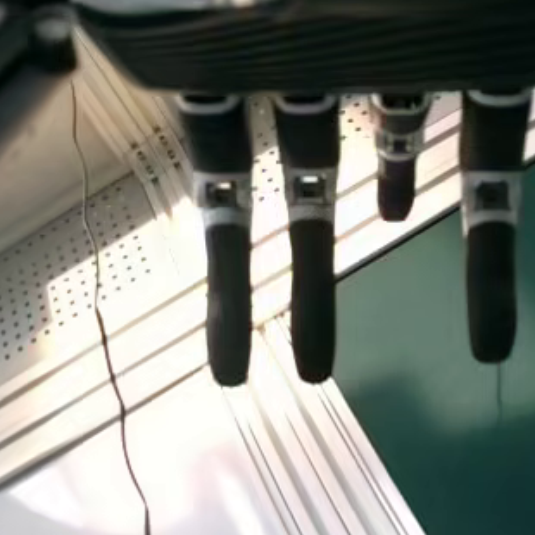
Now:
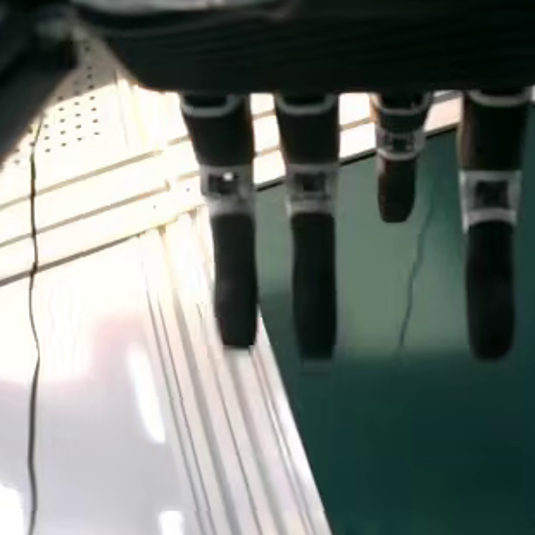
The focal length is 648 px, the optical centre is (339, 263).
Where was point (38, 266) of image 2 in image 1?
[126, 409]
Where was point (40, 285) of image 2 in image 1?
[131, 428]
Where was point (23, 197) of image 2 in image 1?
[95, 345]
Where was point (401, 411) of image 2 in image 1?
[518, 476]
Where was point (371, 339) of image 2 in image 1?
[469, 411]
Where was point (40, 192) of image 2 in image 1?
[111, 336]
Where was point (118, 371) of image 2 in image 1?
[222, 500]
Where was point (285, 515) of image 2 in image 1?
out of view
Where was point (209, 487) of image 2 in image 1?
out of view
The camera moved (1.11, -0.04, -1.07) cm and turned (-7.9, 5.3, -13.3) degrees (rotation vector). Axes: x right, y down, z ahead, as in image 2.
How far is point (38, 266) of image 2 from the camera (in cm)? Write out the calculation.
Match in image 1: (126, 409)
Lens distortion: too large to triangulate
Estimated depth: about 69.5 cm
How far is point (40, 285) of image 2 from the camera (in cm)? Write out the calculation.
Match in image 1: (131, 428)
Lens distortion: too large to triangulate
Estimated depth: about 69.1 cm
